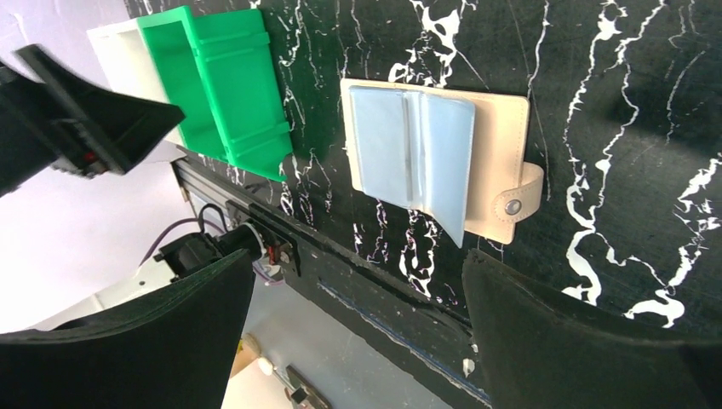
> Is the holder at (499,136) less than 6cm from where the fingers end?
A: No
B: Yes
A
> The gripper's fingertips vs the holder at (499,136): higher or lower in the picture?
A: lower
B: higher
A
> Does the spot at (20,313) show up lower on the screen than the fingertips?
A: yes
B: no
A
